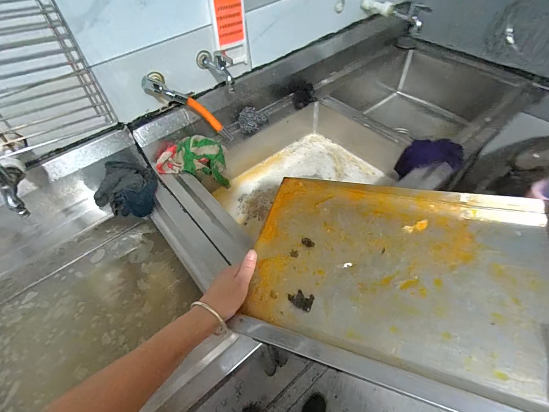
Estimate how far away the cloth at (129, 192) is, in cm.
74.0
